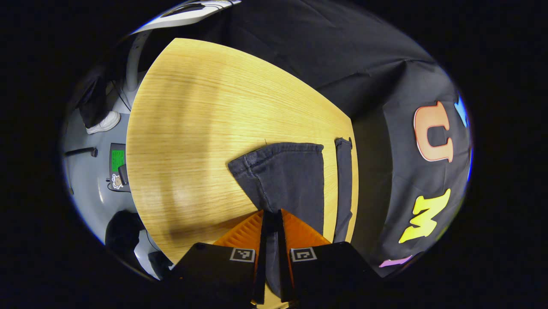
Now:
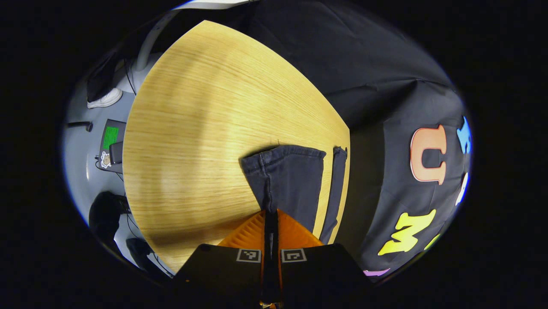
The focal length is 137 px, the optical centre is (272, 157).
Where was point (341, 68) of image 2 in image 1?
[329, 59]
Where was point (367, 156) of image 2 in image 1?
[372, 143]
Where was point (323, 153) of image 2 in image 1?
[320, 147]
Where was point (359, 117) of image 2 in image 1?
[359, 105]
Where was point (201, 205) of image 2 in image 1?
[201, 211]
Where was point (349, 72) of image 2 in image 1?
[338, 62]
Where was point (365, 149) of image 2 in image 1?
[370, 137]
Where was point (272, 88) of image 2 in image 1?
[255, 92]
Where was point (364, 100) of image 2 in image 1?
[359, 87]
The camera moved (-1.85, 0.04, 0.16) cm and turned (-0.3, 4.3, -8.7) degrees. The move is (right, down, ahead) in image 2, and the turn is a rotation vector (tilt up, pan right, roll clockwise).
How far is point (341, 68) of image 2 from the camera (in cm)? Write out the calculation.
Match in image 1: (329, 59)
Lens distortion: too large to triangulate
Depth by eye ≈ 44.3 cm
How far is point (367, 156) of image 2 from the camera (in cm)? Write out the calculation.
Match in image 1: (372, 143)
Lens distortion: too large to triangulate
Depth by eye ≈ 54.2 cm
